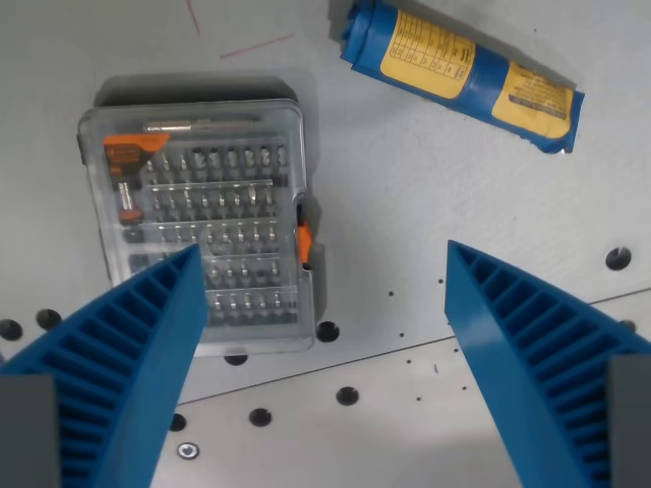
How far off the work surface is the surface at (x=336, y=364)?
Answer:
approx. 0 mm
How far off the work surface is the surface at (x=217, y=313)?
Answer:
approx. 19 mm
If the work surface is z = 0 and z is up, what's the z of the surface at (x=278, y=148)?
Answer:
approx. 17 mm
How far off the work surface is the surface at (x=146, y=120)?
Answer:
approx. 18 mm
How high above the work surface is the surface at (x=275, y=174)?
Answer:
approx. 17 mm
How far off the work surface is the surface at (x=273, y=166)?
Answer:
approx. 17 mm
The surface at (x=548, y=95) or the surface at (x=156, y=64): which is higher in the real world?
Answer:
the surface at (x=548, y=95)
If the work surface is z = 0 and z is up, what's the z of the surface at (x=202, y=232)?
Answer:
approx. 19 mm
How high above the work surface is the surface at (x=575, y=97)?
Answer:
approx. 15 mm
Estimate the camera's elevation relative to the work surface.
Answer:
approx. 384 mm
